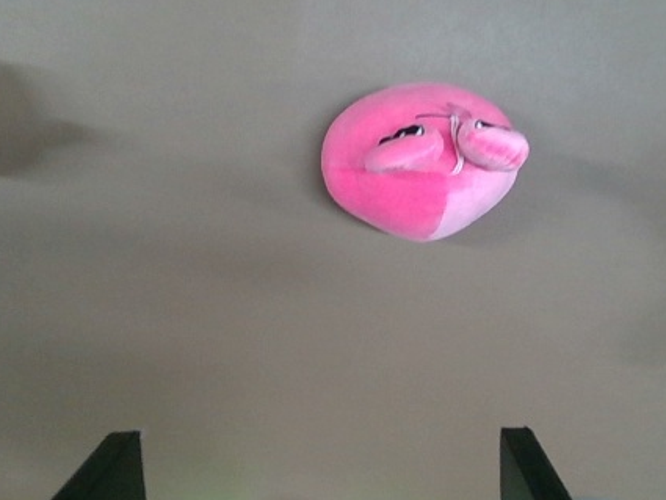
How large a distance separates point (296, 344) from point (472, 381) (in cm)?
21.1

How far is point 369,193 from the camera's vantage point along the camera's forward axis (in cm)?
55.3

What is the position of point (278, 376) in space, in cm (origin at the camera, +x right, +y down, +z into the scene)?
(-6.3, 14.8, 72.4)

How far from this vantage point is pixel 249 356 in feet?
2.358

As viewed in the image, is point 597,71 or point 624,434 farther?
point 624,434

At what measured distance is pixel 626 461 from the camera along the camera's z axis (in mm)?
736

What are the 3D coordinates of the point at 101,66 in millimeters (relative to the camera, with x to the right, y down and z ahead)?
(-244, -193, 638)

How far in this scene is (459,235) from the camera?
67.1 centimetres

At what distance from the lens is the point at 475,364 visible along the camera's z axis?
710mm

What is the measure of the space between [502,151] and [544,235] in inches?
8.93

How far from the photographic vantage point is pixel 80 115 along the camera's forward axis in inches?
25.69

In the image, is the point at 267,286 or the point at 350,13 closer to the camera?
the point at 350,13

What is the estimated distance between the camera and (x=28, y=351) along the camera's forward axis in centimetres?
72.7

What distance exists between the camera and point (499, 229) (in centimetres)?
66.7

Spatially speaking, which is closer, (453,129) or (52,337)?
(453,129)

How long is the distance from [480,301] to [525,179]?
0.484 ft

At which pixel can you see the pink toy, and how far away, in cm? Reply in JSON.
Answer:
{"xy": [422, 162], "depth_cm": 49.9}
